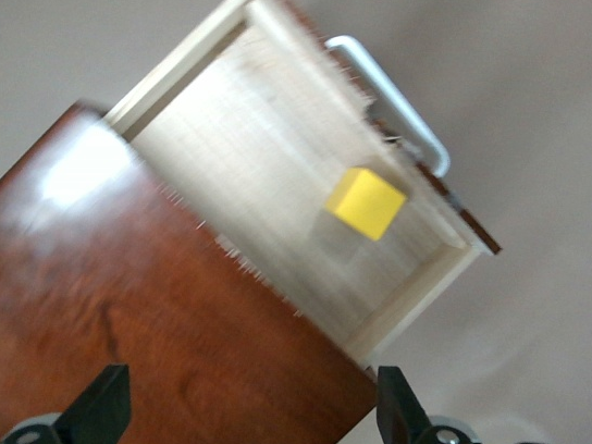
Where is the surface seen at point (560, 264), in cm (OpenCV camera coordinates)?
(37.6, 6.1, 60.8)

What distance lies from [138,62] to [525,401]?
2.336ft

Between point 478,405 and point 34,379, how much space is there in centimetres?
58.3

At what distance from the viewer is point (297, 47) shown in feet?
1.18

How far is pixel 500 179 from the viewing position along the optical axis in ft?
1.88

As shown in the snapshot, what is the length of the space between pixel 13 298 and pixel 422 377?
1.711 feet

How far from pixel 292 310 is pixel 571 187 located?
47.1 cm

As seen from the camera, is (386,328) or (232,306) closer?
(232,306)

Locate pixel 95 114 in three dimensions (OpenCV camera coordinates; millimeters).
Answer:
(-146, -78, 298)

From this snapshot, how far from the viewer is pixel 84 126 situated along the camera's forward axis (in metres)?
0.29

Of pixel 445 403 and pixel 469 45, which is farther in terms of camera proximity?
pixel 445 403

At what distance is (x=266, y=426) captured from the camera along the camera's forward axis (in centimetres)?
35.8

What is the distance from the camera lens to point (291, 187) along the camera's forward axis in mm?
418

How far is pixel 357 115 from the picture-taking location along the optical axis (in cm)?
38.0

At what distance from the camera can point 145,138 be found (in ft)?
1.27

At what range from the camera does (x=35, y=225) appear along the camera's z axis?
302 millimetres

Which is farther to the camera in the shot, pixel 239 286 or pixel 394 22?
pixel 394 22
